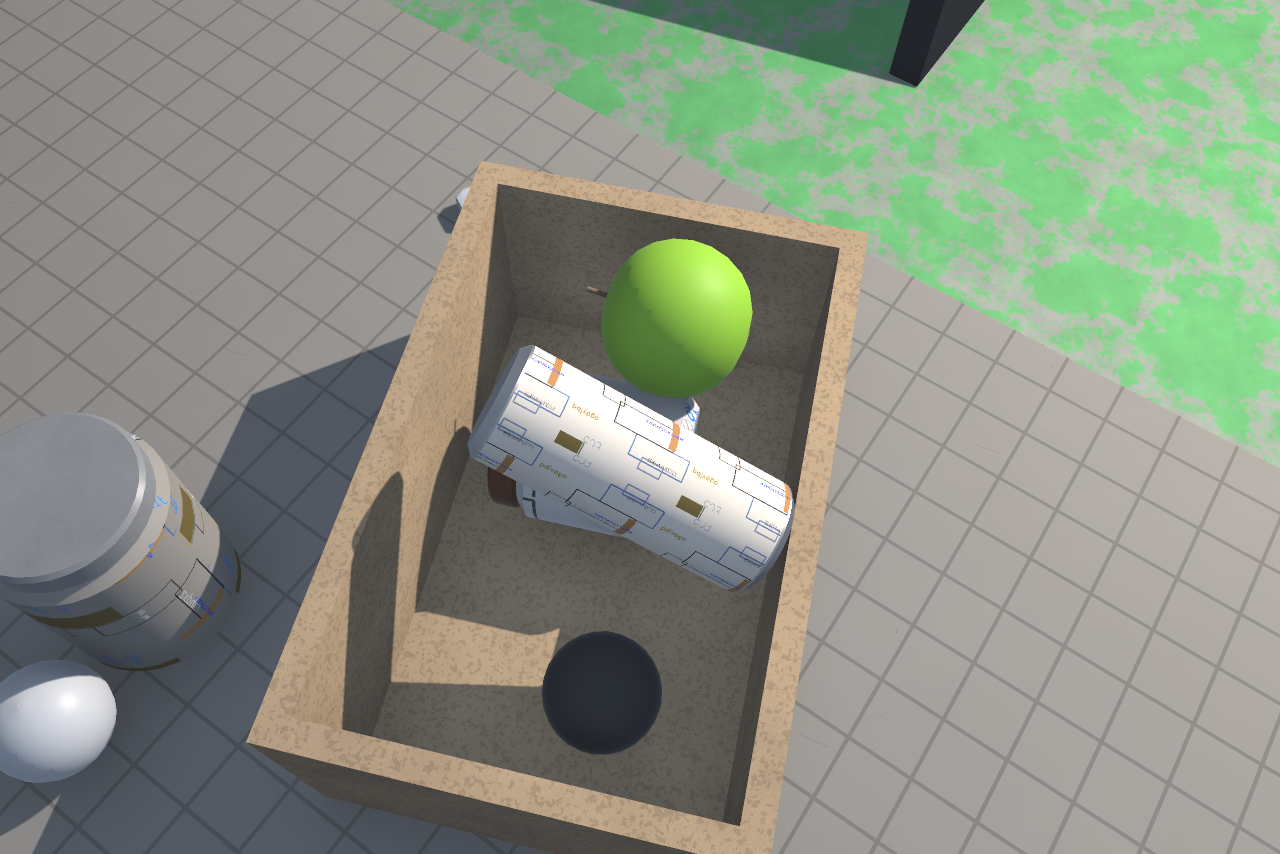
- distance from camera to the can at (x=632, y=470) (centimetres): 41.6
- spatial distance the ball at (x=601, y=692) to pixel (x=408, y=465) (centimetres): 13.5
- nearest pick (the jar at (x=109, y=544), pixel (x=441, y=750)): jar at (x=109, y=544)
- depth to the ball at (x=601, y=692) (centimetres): 46.6
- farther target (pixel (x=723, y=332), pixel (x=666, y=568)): pixel (x=666, y=568)
